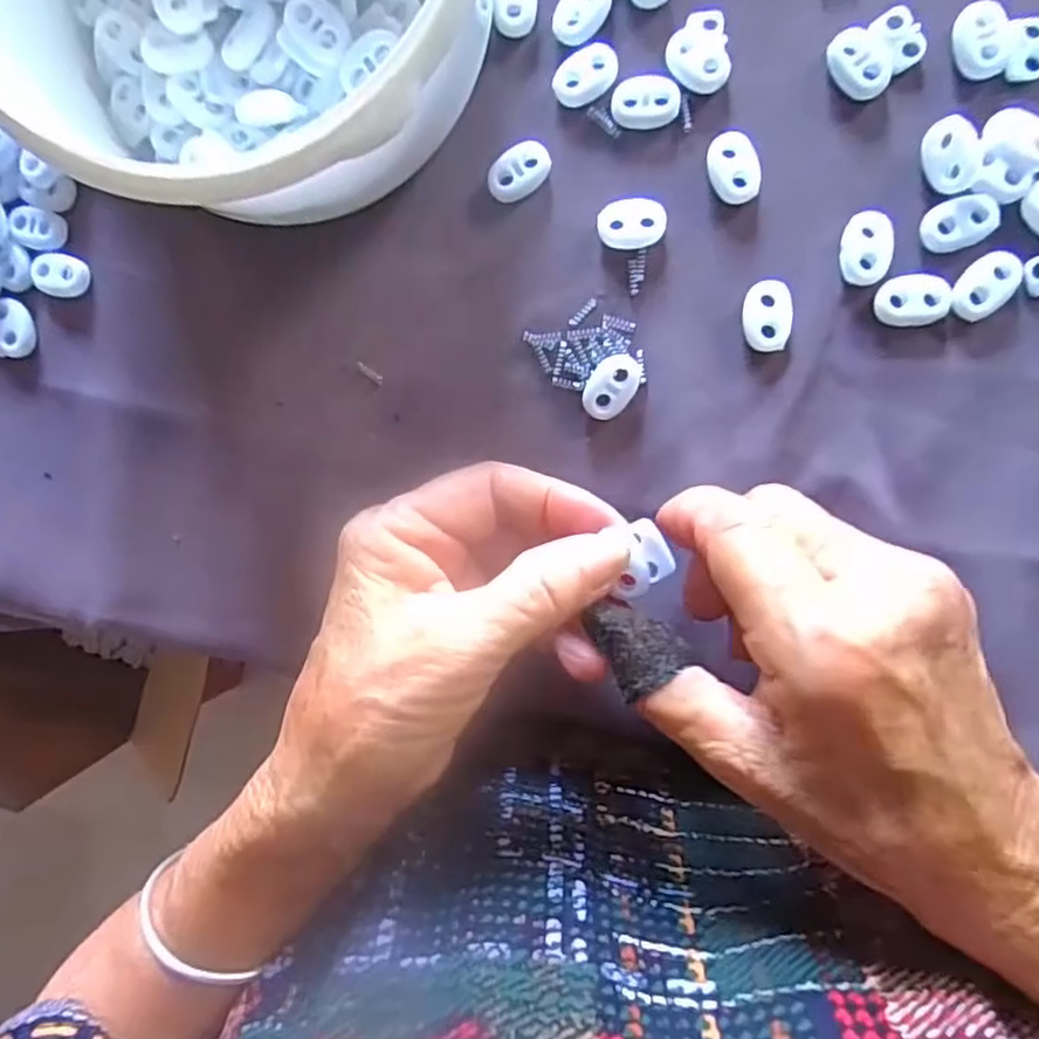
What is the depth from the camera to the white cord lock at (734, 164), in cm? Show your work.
Edges: (733, 130), (733, 206)
Actual size across the line of sight ~ 2.5 cm
Size in pixels = 206 - 130 = 76 px
Focal length ~ 710 px
Distance = focal length * actual size / size in pixels = 710 * 2.5 / 76 = 23.4 cm
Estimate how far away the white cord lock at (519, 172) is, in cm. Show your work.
Edges: (491, 195), (547, 150)
Actual size across the line of sight ~ 2.5 cm
Size in pixels = sqrt((547 - 491)**2 + (195 - 150)**2) = 72 px
Distance = focal length * actual size / size in pixels = 710 * 2.5 / 72 = 24.7 cm
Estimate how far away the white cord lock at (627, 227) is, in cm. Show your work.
Edges: (596, 223), (667, 223)
Actual size across the line of sight ~ 2.4 cm
Size in pixels = 667 - 596 = 71 px
Distance = focal length * actual size / size in pixels = 710 * 2.4 / 71 = 24.0 cm
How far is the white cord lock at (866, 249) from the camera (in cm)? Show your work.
Edges: (866, 210), (866, 287)
Actual size across the line of sight ~ 2.5 cm
Size in pixels = 287 - 210 = 77 px
Distance = focal length * actual size / size in pixels = 710 * 2.5 / 77 = 23.1 cm
